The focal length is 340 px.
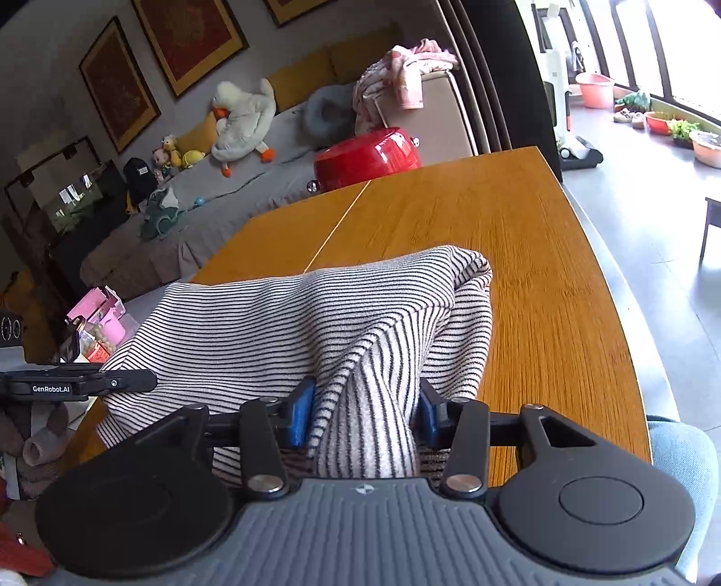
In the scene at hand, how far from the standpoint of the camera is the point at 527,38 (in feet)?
3.042

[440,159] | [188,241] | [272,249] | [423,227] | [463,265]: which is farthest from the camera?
[188,241]

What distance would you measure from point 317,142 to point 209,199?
869 millimetres

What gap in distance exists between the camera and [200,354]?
237mm

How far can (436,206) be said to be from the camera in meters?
0.349

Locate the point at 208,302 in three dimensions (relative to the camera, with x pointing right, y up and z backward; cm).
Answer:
(-13.6, 0.3, -27.2)

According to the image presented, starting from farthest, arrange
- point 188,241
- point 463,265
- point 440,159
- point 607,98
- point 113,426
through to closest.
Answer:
1. point 607,98
2. point 188,241
3. point 440,159
4. point 113,426
5. point 463,265

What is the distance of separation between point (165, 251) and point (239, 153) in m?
0.665

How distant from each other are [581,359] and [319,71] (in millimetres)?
1827

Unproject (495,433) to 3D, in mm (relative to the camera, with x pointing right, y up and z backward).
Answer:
(36, -36, -84)

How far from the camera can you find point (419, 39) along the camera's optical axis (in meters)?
1.250

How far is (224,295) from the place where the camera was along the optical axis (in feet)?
0.888

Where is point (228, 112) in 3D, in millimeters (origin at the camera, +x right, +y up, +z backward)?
(-841, 1196, -1706)

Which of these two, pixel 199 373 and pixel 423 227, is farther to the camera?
pixel 423 227

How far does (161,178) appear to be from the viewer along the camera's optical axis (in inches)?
82.75

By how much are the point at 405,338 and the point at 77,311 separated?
1326 millimetres

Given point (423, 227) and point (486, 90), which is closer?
point (423, 227)

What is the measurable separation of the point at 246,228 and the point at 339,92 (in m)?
1.109

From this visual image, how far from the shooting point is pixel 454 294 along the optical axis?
16.3 centimetres

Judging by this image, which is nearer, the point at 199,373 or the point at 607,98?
the point at 199,373

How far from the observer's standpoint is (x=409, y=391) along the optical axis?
0.388ft

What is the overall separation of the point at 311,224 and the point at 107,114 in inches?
114.72

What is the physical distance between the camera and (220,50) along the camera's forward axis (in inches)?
57.36
